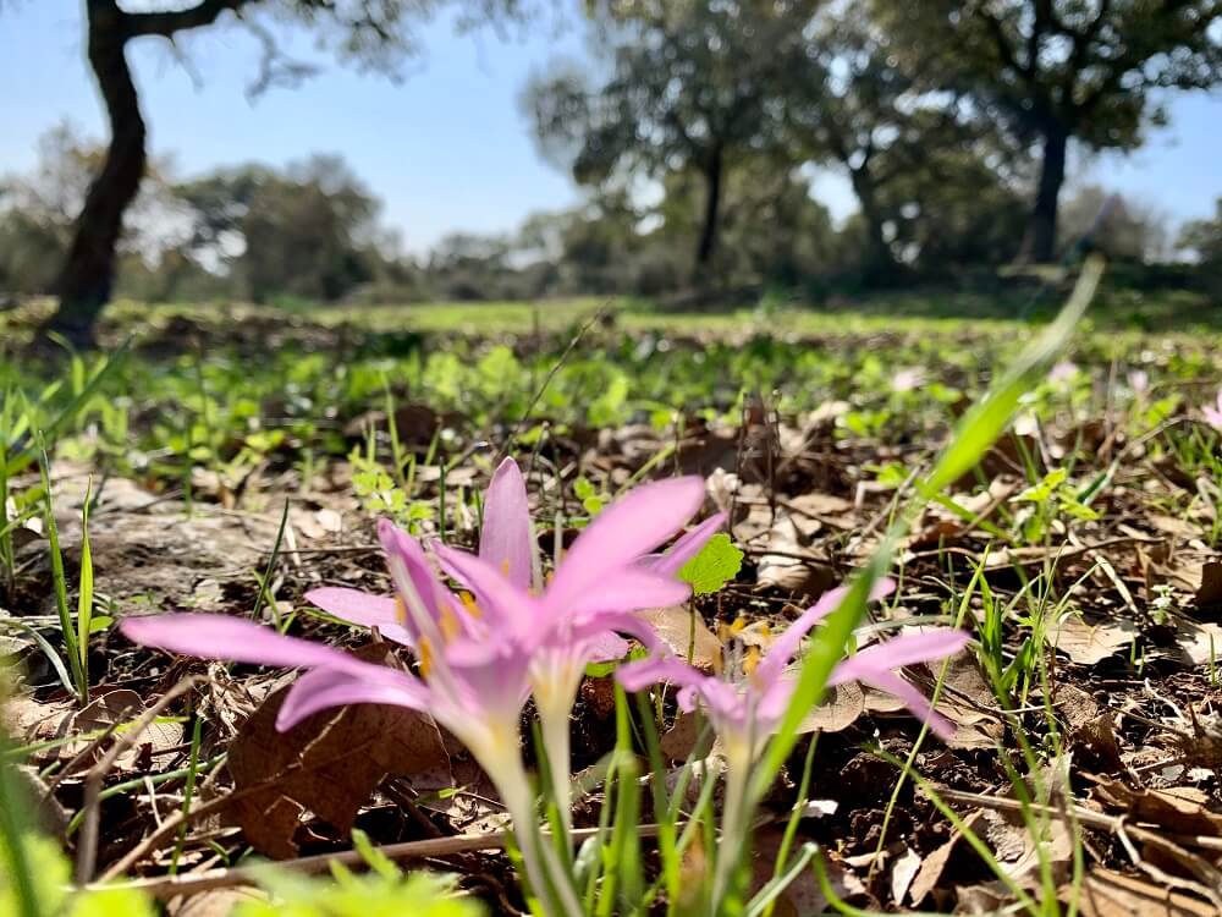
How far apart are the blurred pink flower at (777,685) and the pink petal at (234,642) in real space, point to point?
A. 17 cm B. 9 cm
B. 9 cm
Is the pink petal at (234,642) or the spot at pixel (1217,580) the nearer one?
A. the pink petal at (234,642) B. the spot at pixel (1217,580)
A. the pink petal at (234,642)
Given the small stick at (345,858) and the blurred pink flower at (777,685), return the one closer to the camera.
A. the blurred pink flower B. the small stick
A. the blurred pink flower
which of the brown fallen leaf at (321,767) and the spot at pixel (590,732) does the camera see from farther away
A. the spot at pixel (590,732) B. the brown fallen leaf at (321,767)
A. the spot at pixel (590,732)
